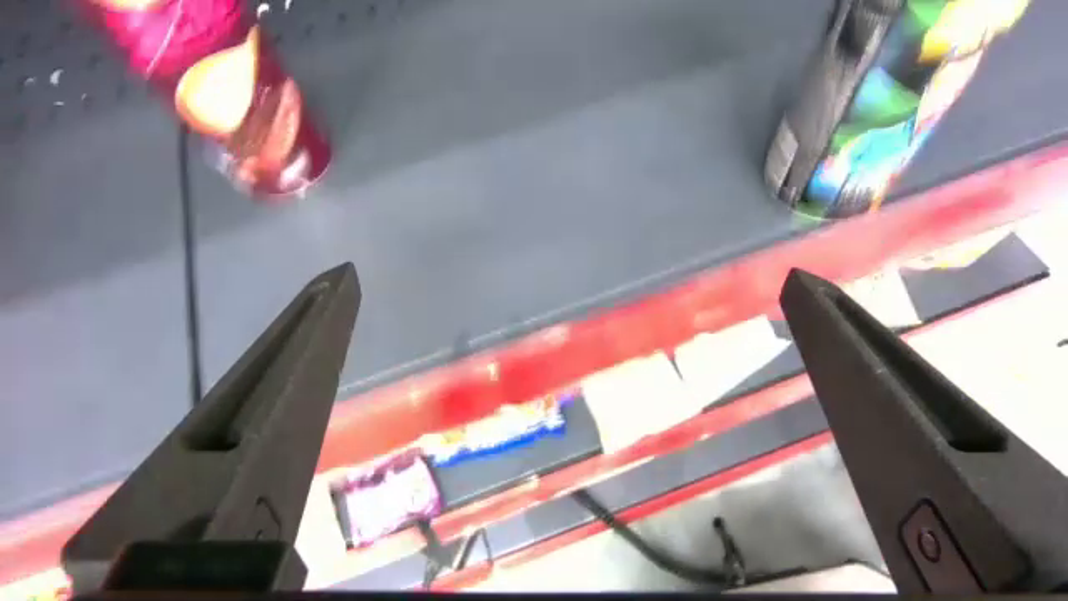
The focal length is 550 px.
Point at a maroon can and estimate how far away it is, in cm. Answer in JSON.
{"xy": [194, 47], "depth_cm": 25.1}
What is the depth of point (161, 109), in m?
0.41
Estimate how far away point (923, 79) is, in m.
0.22
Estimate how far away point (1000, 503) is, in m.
0.07
